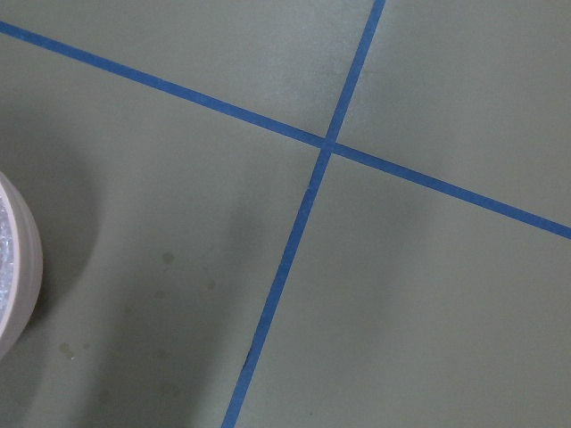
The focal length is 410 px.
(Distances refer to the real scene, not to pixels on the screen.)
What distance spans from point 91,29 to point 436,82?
31.9 cm

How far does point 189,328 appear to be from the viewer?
34.1 cm

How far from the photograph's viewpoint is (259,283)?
0.350 metres

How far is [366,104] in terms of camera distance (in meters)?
0.379

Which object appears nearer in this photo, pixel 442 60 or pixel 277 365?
pixel 277 365

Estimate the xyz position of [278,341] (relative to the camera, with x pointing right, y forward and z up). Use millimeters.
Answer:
(-7, 345, -108)

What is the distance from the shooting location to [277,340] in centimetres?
34.5

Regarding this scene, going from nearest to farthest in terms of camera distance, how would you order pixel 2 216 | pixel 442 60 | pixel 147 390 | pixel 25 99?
pixel 2 216 < pixel 147 390 < pixel 25 99 < pixel 442 60

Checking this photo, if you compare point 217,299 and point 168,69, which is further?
point 168,69

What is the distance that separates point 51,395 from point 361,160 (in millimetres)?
322

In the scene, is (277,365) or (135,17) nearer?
(277,365)

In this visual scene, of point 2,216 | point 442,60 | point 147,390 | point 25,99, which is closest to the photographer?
point 2,216

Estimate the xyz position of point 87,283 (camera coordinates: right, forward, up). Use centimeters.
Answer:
(-16.4, 34.0, -5.9)

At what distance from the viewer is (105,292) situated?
340mm

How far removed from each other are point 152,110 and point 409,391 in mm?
329

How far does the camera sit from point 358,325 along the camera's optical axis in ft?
1.153

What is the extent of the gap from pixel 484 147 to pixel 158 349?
0.338 metres

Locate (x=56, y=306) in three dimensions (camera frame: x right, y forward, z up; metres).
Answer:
(-0.188, 0.336, -0.076)

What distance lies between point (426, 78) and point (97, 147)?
30.3 cm

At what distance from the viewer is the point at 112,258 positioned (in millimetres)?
345

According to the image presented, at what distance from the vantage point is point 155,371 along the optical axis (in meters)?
0.335

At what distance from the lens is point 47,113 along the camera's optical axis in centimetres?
35.7

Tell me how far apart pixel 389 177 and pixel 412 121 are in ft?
0.190
